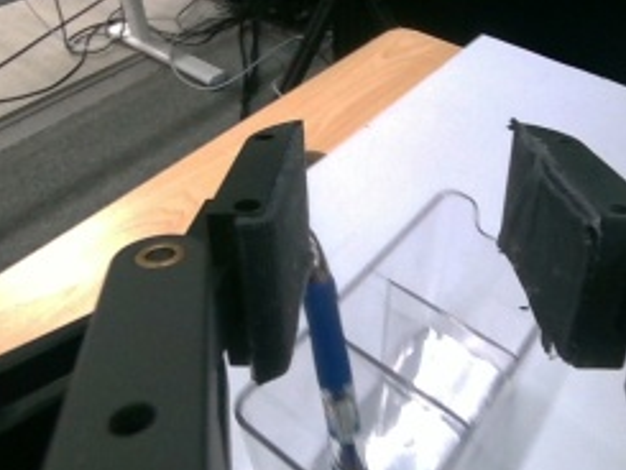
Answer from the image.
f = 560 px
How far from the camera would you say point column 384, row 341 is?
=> about 0.24 m
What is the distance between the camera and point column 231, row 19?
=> about 1.91 m
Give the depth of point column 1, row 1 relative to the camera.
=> about 1.47 m
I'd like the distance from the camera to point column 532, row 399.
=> about 0.27 m
